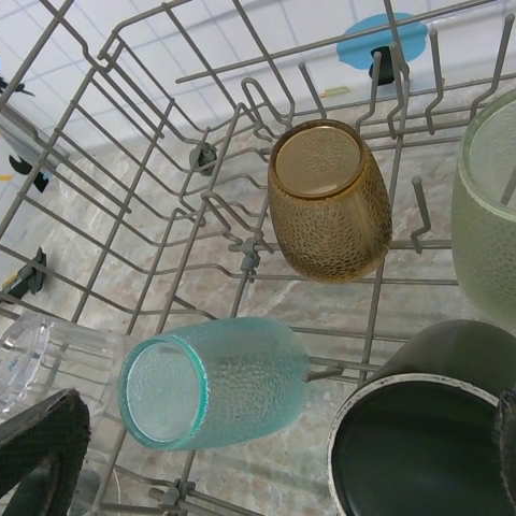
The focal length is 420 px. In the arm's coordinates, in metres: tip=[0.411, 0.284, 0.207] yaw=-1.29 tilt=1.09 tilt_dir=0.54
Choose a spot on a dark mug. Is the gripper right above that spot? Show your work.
Dark mug: at (413, 450)
Spot straight below the gripper: (381, 457)
Error right in the image ≈ 0.013 m
Error up in the image ≈ 0.001 m
Image right, in the arm's axes = (cos(yaw), sin(yaw)) = (cos(-1.29), sin(-1.29)) = (0.277, -0.961)
Image up, in the arm's axes = (-sin(yaw), cos(yaw)) = (0.961, 0.277)
Move = error right * image right + error up * image up = 0.013 * (0.277, -0.961) + 0.001 * (0.961, 0.277) = (0.005, -0.012) m
New position = tip + move = (0.411, 0.284) + (0.005, -0.012) = (0.416, 0.272) m
Distance to move = sqrt(0.005^2 + (-0.012)^2) = 0.013 m
Lined up (within 0.02 m)? 0.013 < 0.02, so yes
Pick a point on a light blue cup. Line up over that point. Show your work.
Light blue cup: at (210, 384)
Spot straight below the gripper: (381, 457)
Error right in the image ≈ -0.073 m
Error up in the image ≈ 0.035 m
Image right, in the arm's axes = (cos(yaw), sin(yaw)) = (cos(-1.29), sin(-1.29)) = (0.277, -0.961)
Image up, in the arm's axes = (-sin(yaw), cos(yaw)) = (0.961, 0.277)
Move = error right * image right + error up * image up = -0.073 * (0.277, -0.961) + 0.035 * (0.961, 0.277) = (0.013, 0.080) m
New position = tip + move = (0.411, 0.284) + (0.013, 0.080) = (0.424, 0.364) m
Distance to move = sqrt(0.013^2 + 0.080^2) = 0.081 m
Lined up already (within 0.02 m)? 0.081 >= 0.02, so no
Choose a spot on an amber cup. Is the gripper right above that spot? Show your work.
Amber cup: at (330, 209)
Spot straight below the gripper: (381, 457)
Error right in the image ≈ -0.006 m
Error up in the image ≈ 0.108 m
Image right, in the arm's axes = (cos(yaw), sin(yaw)) = (cos(-1.29), sin(-1.29)) = (0.277, -0.961)
Image up, in the arm's axes = (-sin(yaw), cos(yaw)) = (0.961, 0.277)
Move = error right * image right + error up * image up = -0.006 * (0.277, -0.961) + 0.108 * (0.961, 0.277) = (0.102, 0.036) m
New position = tip + move = (0.411, 0.284) + (0.102, 0.036) = (0.513, 0.320) m
Distance to move = sqrt(0.102^2 + 0.036^2) = 0.108 m
Lined up (within 0.02 m)? 0.108 >= 0.02, so no
